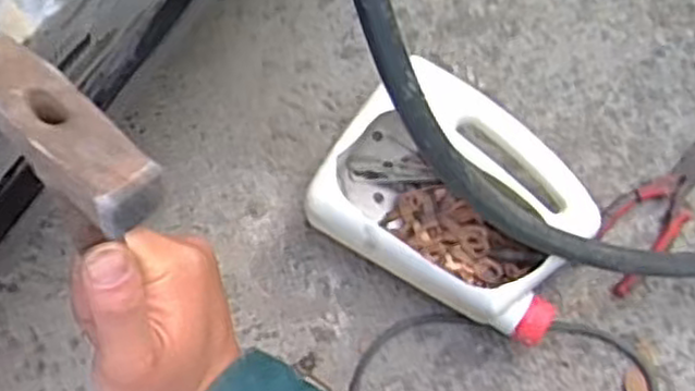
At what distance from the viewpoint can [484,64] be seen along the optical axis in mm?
765

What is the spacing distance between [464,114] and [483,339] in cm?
20.2

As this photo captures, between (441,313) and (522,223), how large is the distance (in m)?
0.159

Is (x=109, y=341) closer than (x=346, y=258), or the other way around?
(x=109, y=341)

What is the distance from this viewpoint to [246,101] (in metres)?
0.771

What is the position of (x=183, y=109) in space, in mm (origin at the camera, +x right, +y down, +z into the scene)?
(-159, -84, 774)

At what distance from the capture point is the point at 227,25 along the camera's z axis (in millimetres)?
791

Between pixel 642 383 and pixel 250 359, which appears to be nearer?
pixel 250 359

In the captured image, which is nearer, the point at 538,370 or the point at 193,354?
the point at 193,354

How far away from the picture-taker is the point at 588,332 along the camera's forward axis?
2.267ft

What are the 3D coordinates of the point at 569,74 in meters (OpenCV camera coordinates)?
(0.218, -0.119, 0.758)

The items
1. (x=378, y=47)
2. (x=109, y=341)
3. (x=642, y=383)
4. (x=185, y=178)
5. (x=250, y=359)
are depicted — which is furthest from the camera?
(x=185, y=178)

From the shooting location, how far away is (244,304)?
0.725 meters

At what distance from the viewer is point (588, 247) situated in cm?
61.9

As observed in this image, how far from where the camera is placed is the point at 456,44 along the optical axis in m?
0.772

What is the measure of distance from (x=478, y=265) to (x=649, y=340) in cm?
16.8

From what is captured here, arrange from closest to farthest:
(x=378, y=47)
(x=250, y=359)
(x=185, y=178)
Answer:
(x=250, y=359)
(x=378, y=47)
(x=185, y=178)

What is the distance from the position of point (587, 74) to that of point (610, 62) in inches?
1.04

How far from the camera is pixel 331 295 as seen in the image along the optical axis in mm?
719

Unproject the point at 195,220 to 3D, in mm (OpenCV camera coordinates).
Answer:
(-143, 24, 750)

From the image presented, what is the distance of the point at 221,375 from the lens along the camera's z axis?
0.389 meters

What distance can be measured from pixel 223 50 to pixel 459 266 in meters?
0.316

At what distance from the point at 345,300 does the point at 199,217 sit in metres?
0.161
